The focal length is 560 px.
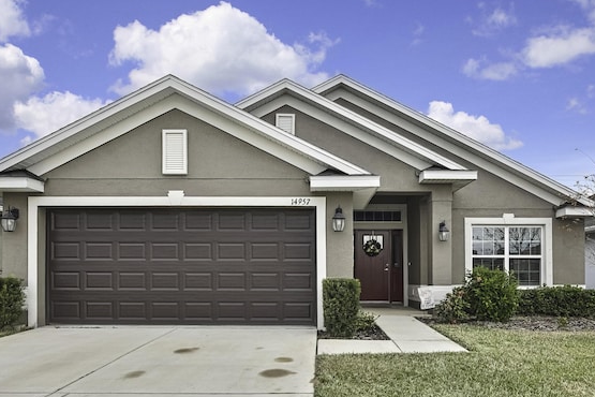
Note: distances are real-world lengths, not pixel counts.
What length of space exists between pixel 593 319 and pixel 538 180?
144 inches

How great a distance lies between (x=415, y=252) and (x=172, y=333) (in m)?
7.46

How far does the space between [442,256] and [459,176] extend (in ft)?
6.63

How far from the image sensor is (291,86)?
14.2 metres

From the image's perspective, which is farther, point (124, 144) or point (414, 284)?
point (414, 284)

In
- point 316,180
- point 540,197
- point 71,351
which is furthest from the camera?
point 540,197

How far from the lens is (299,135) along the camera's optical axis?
14.5 m

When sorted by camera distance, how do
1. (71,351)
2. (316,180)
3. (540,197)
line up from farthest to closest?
(540,197) > (316,180) > (71,351)

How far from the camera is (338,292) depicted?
394 inches

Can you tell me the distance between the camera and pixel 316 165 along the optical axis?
10.9 metres

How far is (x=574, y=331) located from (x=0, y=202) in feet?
50.3

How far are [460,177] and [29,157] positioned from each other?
9.22 meters

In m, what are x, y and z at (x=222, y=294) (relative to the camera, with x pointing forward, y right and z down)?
(11.00, -1.48, 1.89)

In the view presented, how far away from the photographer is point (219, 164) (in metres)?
10.9

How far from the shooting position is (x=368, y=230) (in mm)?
16177

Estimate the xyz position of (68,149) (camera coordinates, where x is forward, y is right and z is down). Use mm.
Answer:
(10895, -4499, -957)

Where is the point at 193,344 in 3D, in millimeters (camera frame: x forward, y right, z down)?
(9004, -1681, 2364)

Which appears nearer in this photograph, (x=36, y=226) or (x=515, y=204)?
(x=36, y=226)

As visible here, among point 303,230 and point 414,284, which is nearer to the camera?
point 303,230

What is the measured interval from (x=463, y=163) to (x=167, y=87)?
8361mm

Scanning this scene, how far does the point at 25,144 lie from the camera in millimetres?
10572

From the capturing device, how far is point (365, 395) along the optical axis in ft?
19.9

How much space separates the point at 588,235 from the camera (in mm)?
19680
